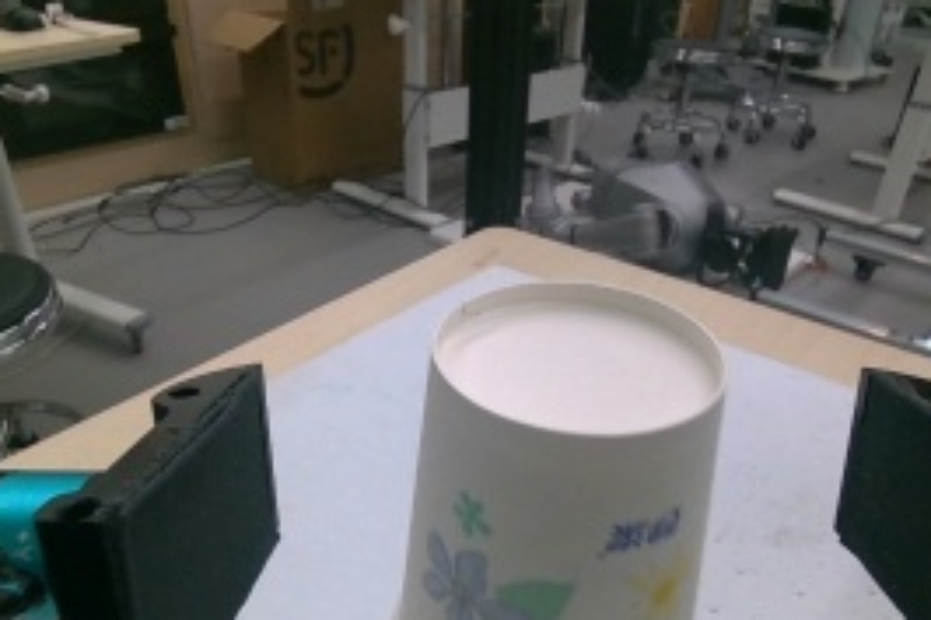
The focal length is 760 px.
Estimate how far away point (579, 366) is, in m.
0.144
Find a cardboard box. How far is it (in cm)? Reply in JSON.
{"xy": [313, 43], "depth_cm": 229.0}
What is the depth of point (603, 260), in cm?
65.5
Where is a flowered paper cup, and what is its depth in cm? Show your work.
Position in the image: (575, 376)
Edges: (415, 506), (700, 543)
Span in pixels = √((700 − 415)² + (543 − 506)²) = 287 px
Real span ≈ 5.4 cm
Depth = focal length × real span / span in pixels = 760 × 5.4 / 287 = 14.3 cm
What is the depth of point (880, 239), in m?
2.379
